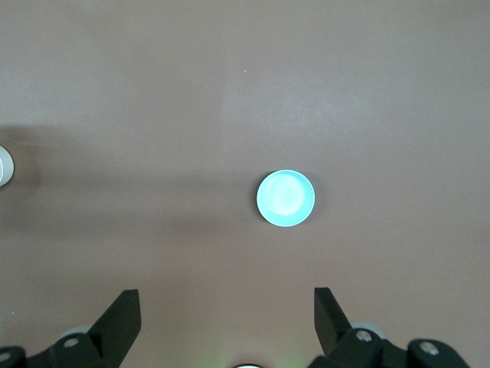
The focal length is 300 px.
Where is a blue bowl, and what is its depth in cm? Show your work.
Location: (286, 198)
Endpoints: (256, 198), (315, 198)
Apparent span = 315 - 256 = 59 px
True span ≈ 12.5 cm
Depth = focal length × true span / apparent span = 300 × 12.5 / 59 = 63.6 cm
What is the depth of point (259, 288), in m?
0.693
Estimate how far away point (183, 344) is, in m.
0.720
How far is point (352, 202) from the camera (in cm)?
65.8
